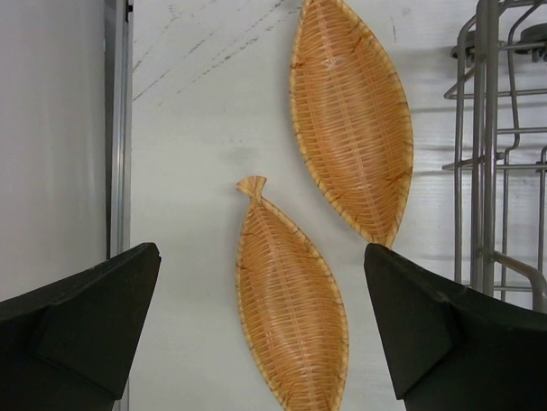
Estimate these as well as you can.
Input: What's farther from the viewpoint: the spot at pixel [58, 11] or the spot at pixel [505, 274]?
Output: I think the spot at pixel [58, 11].
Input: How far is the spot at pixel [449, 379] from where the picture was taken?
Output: I'd say 78 mm.
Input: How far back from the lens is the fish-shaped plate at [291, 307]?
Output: 374 mm from the camera.
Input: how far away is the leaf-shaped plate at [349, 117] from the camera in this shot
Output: I'd say 355 mm.
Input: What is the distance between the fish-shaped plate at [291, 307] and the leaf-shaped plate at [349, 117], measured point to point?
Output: I get 206 mm.
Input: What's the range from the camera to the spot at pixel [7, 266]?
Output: It's 353 mm away.
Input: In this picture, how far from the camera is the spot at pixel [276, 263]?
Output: Its depth is about 374 mm.
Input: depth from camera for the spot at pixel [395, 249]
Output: Maybe 358 mm.
